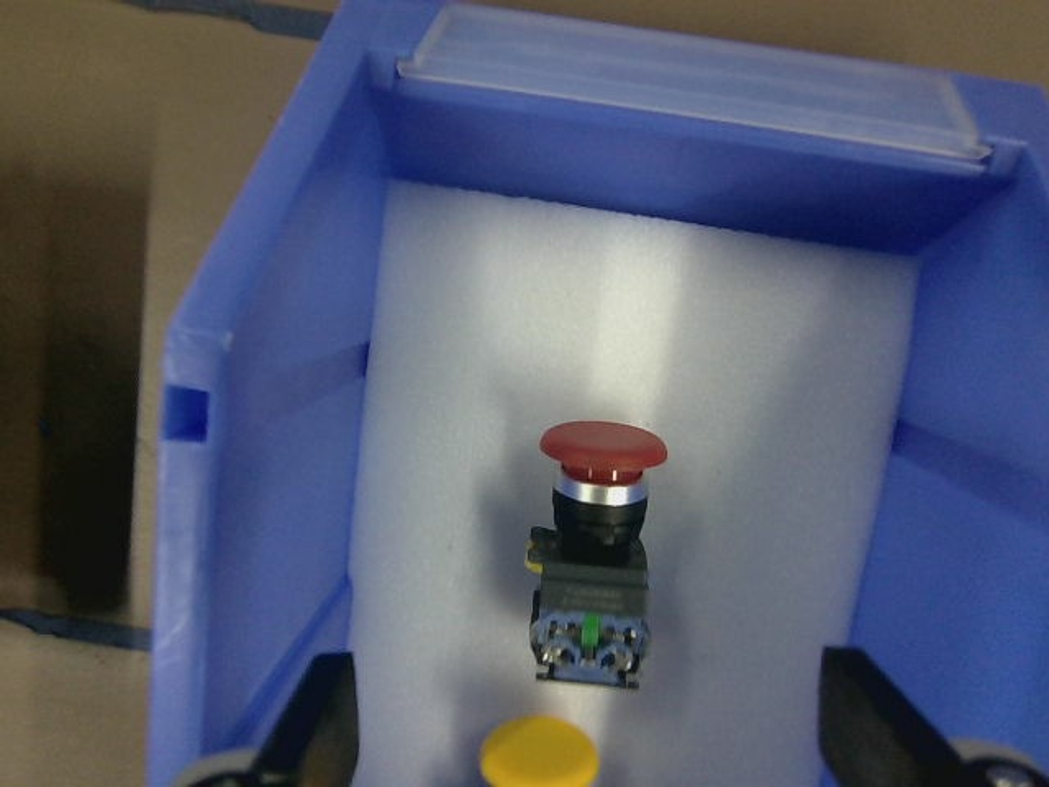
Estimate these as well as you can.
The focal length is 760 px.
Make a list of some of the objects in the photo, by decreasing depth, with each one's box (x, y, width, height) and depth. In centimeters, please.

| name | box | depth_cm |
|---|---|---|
| yellow round button | [480, 716, 120, 71] | 25.2 |
| white foam sheet | [351, 184, 565, 603] | 24.9 |
| red emergency stop button | [539, 421, 128, 64] | 22.0 |
| blue plastic bin | [149, 0, 900, 787] | 16.5 |

